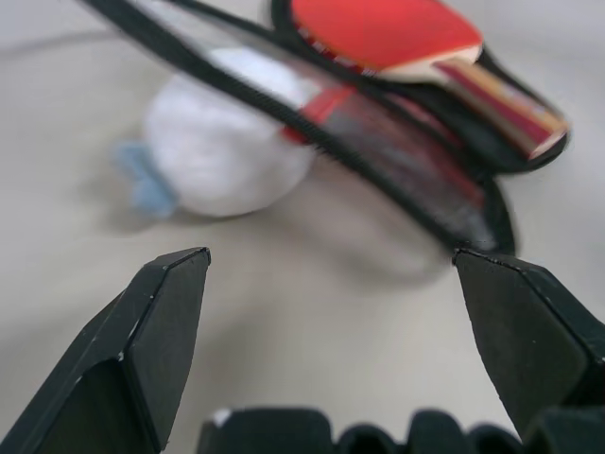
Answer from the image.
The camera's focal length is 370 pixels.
The range from the camera to the spot at pixel (505, 134) is 261 mm.
The range from the camera to the spot at pixel (500, 297) is 82 mm.
The range from the camera to the spot at pixel (199, 299) is 97 mm.
The range from the camera to the spot at pixel (151, 323) is 65 mm.
The range from the camera to the spot at pixel (371, 83) is 276 mm.
The range from the camera to the spot at pixel (164, 106) is 165 mm.
The camera depth at the spot at pixel (199, 279) is 98 mm.
